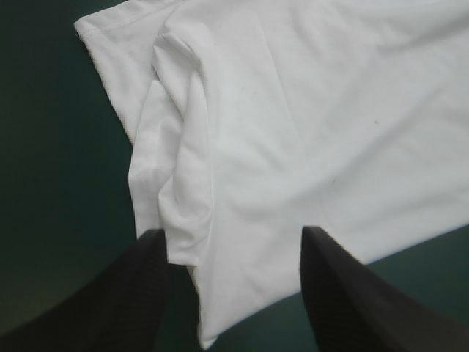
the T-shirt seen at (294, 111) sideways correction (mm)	61 to the right
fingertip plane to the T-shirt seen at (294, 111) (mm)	243
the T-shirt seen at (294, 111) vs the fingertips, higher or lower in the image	higher
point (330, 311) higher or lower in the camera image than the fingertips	lower
